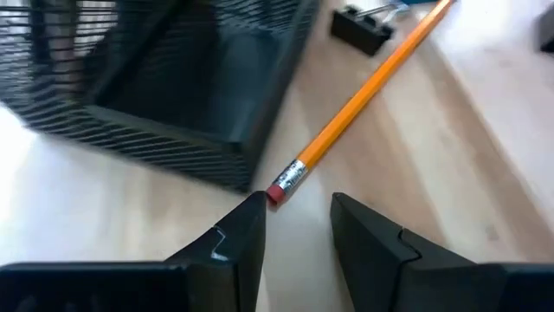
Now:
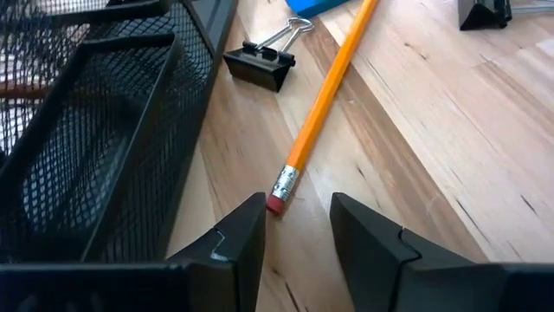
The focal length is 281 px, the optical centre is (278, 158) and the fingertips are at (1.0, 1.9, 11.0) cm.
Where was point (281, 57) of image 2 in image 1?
[384, 28]
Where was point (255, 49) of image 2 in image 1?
[356, 15]
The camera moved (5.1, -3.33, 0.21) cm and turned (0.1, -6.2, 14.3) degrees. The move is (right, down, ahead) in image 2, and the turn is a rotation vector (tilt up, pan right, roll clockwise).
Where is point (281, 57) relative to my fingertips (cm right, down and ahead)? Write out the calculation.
Same point in image 1: (384, 28)
Lens distortion: small
Without the rotation = (384, 28) rotated by (-0.1, 6.2, -14.3) degrees = (382, -4)
Shift in x = 382 - 281 = 101 px
Pixels from centre = 382 - 278 = 104 px
Depth = (focal length * move right - pixels from centre * move ahead) / shift = (281 * 5.1 - 104 * 0.21) / 101 = (1433.1 - 21.84) / 101 = 1411.26 / 101 = 14.0 cm
Right of the camera = (x - centre x) * depth / focal length = (281 - 278) * 14.0 / 281 = 0.1 cm
Down from the camera = (y - centre y) * depth / focal length = (57 - 158) * 14.0 / 281 = -5.0 cm
From the fingertips = (right, down, depth) - fingertips = (0.1, -5.0, 14.0) - (1.0, 1.9, 11.0) = (-0.9, -6.9, 3.0) cm
Is that point where the fingertips would close? no
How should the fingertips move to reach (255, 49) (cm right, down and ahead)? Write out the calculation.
Same point in image 1: (356, 15)
Lens distortion: small
Without the rotation = (356, 15) rotated by (-0.1, 6.2, -14.3) degrees = (350, -8)
Shift in x = 350 - 255 = 95 px
Pixels from centre = 350 - 278 = 72 px
Depth = (focal length * move right - pixels from centre * move ahead) / shift = (281 * 5.1 - 72 * 0.21) / 95 = (1433.1 - 15.12) / 95 = 1417.98 / 95 = 14.9 cm
Right of the camera = (x - centre x) * depth / focal length = (255 - 278) * 14.9 / 281 = -1.2 cm
Down from the camera = (y - centre y) * depth / focal length = (49 - 158) * 14.9 / 281 = -5.8 cm
From the fingertips = (right, down, depth) - fingertips = (-1.2, -5.8, 14.9) - (1.0, 1.9, 11.0) = (-2.2, -7.7, 3.9) cm
Is that point where the fingertips would close? no
